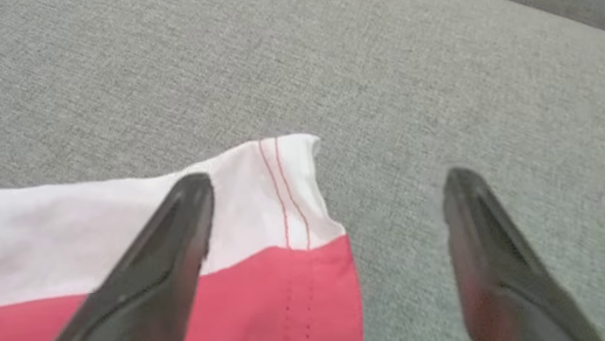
Is pixel column 197, row 61 in front of pixel column 412, row 297, as seen from the camera?
=> No.
Estimate the distance between the camera and pixel column 150, row 282. (in m) Round it.
=> 0.08m.
Tell me the distance between the camera and pixel column 423, row 215. (in m) Round it.
=> 0.18m.
Need to know the nearer one: pixel column 9, row 271 or pixel column 540, row 39.
=> Pixel column 9, row 271.
